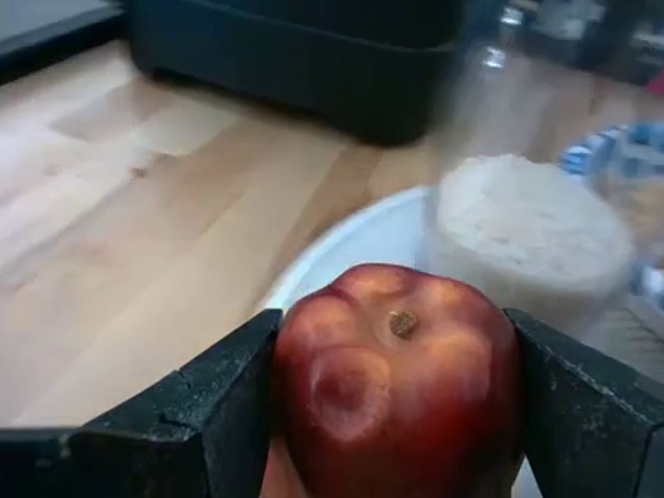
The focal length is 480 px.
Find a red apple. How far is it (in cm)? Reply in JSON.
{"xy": [395, 384], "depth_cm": 7.5}
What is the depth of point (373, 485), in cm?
7.3
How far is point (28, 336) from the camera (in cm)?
17.8
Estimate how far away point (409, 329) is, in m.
0.08
